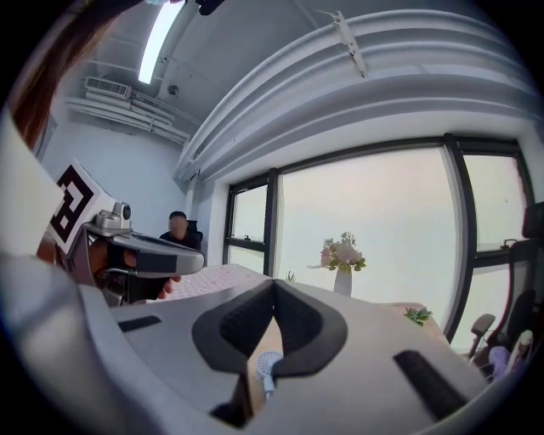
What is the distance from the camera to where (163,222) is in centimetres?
193.2

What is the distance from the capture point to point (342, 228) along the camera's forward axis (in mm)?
982

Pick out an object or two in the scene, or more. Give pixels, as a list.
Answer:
- fan (269, 363)

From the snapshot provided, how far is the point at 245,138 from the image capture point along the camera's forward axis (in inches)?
48.46

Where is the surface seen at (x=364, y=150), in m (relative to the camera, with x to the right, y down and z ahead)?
(0.723, -0.542, 0.855)

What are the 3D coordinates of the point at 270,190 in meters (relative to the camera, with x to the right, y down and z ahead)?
(-0.051, -0.296, 1.411)

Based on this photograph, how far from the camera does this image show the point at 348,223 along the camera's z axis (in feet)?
3.121

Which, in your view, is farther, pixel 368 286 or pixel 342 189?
pixel 342 189

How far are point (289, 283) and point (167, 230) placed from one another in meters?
2.762

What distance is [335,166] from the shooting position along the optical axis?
1.076 meters

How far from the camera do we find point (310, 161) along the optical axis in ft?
3.855

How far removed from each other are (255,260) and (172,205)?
195.7 cm

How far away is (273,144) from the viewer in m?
1.128

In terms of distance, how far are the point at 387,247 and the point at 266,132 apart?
146.4 centimetres

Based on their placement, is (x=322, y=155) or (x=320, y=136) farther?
(x=322, y=155)

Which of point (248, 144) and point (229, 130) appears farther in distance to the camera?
point (248, 144)

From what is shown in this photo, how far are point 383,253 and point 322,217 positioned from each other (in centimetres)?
57.1

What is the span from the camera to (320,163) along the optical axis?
115.3cm
